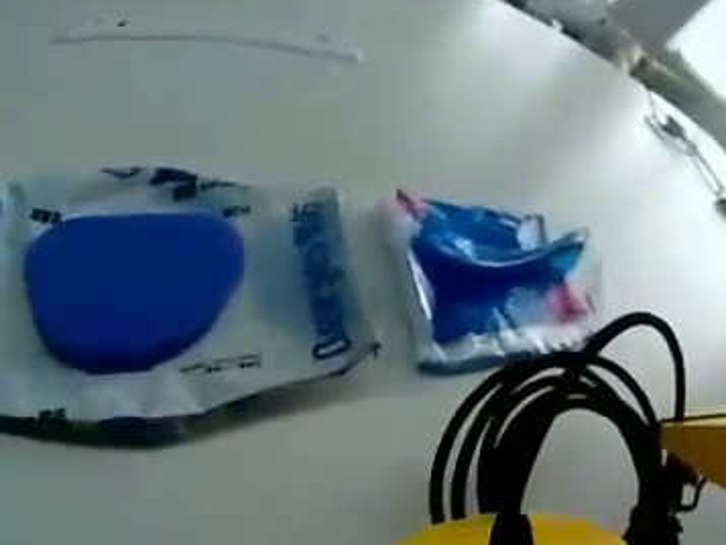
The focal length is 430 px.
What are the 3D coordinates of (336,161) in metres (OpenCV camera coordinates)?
(-0.020, -0.070, 0.272)

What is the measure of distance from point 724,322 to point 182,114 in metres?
0.55

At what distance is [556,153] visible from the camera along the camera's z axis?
409mm

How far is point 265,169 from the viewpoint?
247 mm

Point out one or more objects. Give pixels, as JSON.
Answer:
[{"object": "black cable", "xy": [564, 424]}]

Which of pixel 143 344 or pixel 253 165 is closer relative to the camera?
pixel 143 344

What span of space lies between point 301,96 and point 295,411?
232 millimetres

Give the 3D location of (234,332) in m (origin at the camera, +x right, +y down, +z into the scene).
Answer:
(-0.054, 0.023, 0.173)

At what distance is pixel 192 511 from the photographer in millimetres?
131

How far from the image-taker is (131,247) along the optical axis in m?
0.17

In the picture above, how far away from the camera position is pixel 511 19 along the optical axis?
77.7cm

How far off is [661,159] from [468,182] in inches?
21.24

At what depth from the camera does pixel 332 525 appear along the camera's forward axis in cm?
14.3

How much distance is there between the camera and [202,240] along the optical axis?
7.50 inches

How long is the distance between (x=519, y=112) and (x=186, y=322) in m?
0.41

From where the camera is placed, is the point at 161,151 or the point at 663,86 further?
the point at 663,86

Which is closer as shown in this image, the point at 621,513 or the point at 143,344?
the point at 143,344

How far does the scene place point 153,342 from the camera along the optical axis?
15.5 centimetres
